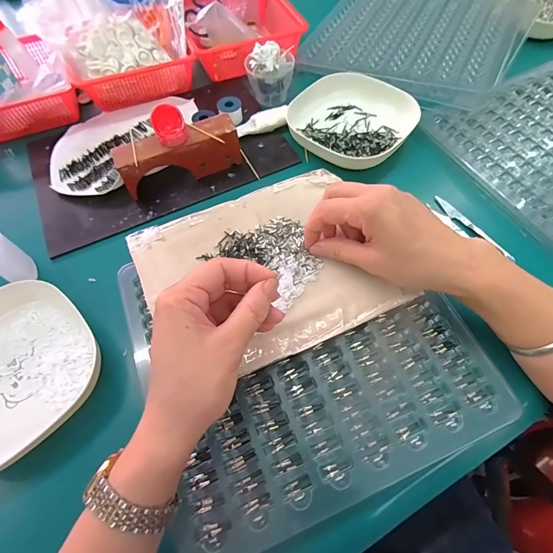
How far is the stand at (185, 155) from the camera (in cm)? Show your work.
Edge pixels: (119, 174), (237, 137)
Real size ≈ 14.0 cm
Size in pixels = √((237 − 119)² + (174 − 137)²) = 124 px
Focal length ≈ 340 px
Depth = focal length × real size / size in pixels = 340 × 14.0 / 124 = 38.4 cm
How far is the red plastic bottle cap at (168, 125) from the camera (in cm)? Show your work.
Edge pixels: (160, 104), (177, 146)
Real size ≈ 4.7 cm
Size in pixels = √((177 − 160)² + (146 − 104)²) = 45 px
Depth = focal length × real size / size in pixels = 340 × 4.7 / 45 = 35.5 cm
